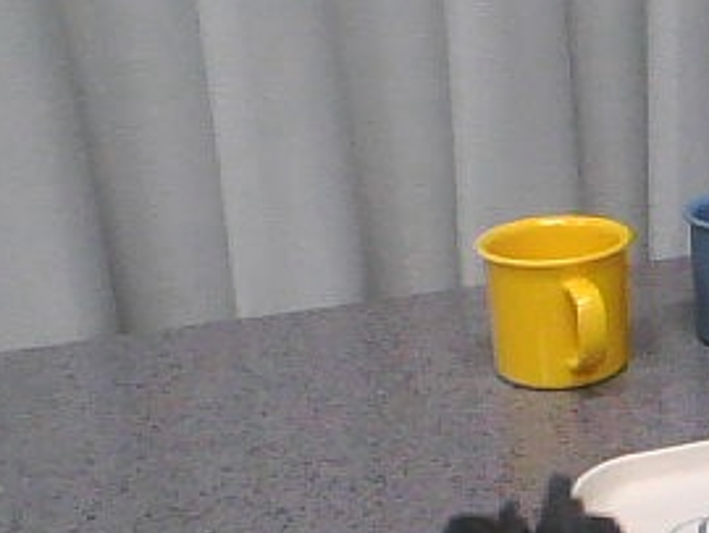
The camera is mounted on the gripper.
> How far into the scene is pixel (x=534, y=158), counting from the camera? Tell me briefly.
I'd say 78.5 cm.
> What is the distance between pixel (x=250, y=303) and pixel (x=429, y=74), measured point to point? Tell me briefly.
Looks like 17.3 cm.
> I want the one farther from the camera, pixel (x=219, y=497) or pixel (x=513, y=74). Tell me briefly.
That would be pixel (x=513, y=74).
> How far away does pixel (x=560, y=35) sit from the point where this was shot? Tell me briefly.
The camera is 77.2 cm from pixel (x=560, y=35).
